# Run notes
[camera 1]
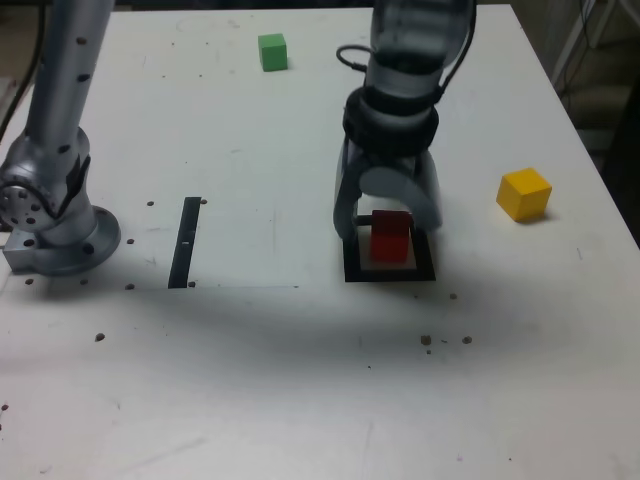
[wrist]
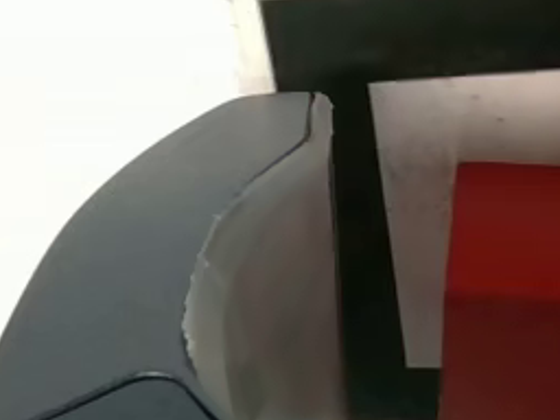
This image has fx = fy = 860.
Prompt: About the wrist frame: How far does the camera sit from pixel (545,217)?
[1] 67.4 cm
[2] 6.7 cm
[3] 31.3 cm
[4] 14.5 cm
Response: [4]

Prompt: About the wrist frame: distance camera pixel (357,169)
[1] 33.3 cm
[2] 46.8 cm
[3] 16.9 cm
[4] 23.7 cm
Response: [3]

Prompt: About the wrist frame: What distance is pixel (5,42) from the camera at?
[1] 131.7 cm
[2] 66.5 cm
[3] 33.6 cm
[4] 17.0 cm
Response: [4]

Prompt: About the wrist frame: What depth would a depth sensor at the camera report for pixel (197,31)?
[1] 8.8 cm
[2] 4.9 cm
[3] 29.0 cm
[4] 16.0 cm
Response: [4]

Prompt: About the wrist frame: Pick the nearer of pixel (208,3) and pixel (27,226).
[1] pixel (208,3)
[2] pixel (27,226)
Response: [1]

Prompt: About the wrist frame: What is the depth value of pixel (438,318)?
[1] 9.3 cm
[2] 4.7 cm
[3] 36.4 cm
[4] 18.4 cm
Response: [4]

